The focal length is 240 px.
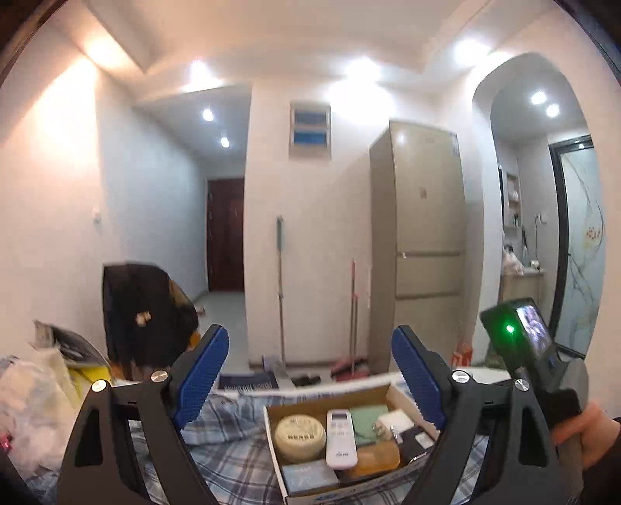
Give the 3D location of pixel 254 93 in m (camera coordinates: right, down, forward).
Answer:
(-0.467, -1.410, 1.590)

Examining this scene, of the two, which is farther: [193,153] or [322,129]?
[193,153]

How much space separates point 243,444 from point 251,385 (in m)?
1.418

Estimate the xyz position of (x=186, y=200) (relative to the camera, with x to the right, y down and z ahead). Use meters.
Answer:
(-1.925, -0.955, 3.257)

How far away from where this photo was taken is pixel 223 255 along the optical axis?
13.981 feet

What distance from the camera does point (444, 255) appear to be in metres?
1.305

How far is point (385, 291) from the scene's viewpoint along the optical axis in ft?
4.828

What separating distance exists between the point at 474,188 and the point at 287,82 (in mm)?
1740

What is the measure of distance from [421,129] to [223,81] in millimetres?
1683

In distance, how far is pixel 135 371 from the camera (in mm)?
1402

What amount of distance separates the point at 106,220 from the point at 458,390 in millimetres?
2310

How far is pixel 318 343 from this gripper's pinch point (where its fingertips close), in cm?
177.0

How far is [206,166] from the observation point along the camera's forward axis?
4037 millimetres

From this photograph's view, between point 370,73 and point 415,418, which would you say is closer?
point 415,418

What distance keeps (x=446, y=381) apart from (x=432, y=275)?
1.423 meters

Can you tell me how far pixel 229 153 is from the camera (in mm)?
3540

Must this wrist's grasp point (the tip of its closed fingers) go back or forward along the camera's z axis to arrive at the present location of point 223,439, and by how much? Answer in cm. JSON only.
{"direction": "forward", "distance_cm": 15.1}

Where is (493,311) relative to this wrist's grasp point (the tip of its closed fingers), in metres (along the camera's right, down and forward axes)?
(0.136, 0.002, 0.006)

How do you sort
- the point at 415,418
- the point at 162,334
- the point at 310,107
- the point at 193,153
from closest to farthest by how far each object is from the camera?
1. the point at 415,418
2. the point at 162,334
3. the point at 310,107
4. the point at 193,153

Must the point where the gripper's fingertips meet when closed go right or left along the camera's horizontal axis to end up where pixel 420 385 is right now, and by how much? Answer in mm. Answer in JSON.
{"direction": "right", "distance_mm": 45}

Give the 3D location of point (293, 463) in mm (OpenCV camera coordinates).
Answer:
(-24, 283, 248)

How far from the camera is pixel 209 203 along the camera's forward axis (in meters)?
4.177

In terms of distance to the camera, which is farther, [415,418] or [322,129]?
[322,129]

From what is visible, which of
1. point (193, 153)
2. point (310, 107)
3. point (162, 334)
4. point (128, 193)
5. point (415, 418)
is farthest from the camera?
point (193, 153)

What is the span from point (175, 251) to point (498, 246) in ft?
11.984

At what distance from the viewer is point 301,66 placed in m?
1.471

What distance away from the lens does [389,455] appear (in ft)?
0.732
